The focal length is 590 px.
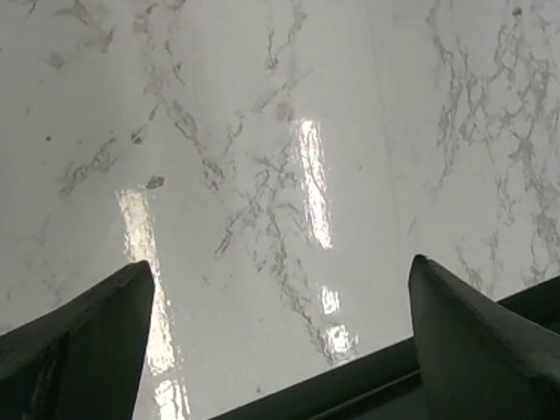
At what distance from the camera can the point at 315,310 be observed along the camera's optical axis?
37.6cm

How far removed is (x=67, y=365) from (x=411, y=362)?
0.366 m

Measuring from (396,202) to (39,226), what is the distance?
0.768 ft

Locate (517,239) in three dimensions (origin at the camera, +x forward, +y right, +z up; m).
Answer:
(0.481, 0.196, -0.025)

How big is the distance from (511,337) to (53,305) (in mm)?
251

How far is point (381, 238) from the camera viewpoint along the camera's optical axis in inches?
15.90

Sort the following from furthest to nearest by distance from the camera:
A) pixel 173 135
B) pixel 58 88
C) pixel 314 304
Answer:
pixel 314 304 > pixel 173 135 > pixel 58 88

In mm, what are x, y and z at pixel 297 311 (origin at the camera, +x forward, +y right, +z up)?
(369, 11, -64)

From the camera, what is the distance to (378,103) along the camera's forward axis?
399 millimetres

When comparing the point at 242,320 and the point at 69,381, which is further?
the point at 242,320

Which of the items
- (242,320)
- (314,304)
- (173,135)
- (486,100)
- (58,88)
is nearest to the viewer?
(58,88)

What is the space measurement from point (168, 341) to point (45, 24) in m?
0.177

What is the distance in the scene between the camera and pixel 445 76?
0.433 meters

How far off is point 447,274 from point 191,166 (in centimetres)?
22.1

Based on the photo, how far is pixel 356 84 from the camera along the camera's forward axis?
0.388 meters

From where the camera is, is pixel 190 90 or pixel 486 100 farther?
pixel 486 100

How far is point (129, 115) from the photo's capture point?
0.310 metres

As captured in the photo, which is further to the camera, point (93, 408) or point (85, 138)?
point (85, 138)

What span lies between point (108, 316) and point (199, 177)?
8.77 inches

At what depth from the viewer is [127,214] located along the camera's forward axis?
31.1 cm

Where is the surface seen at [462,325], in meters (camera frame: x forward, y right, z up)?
(0.105, 0.033, -0.021)

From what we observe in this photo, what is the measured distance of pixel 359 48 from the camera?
1.277 ft

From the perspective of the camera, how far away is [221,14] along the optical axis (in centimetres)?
33.7
